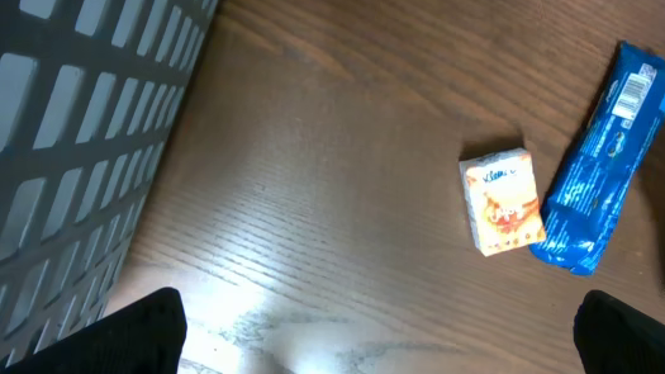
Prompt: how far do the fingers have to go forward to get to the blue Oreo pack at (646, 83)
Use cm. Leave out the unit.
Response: 24.4

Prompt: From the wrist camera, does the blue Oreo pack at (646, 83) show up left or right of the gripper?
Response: right

